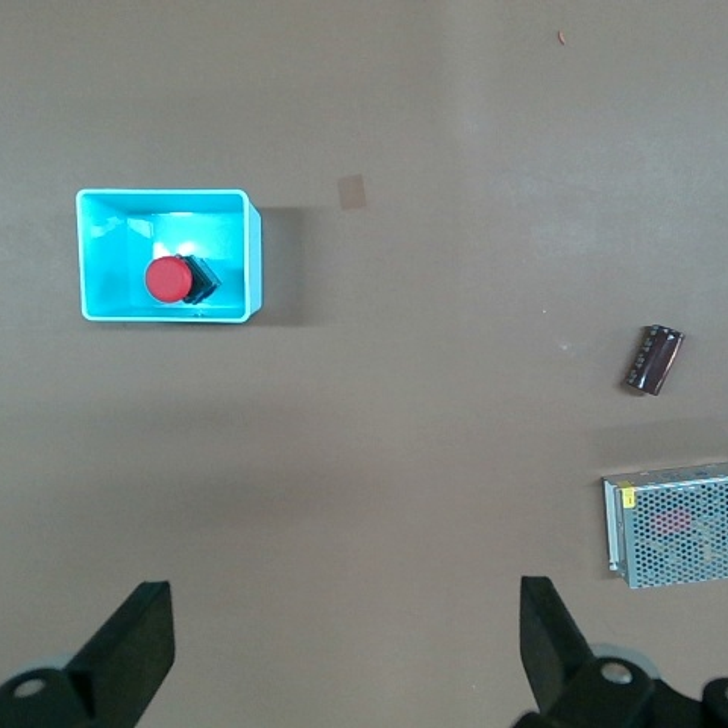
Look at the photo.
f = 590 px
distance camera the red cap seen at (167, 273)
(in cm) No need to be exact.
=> Roughly 48 cm from the viewpoint.
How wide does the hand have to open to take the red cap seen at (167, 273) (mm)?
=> Probably around 38 mm.
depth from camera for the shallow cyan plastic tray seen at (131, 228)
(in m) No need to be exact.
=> Close to 0.54 m.
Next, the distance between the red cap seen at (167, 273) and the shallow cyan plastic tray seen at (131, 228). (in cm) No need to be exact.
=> About 11 cm apart.
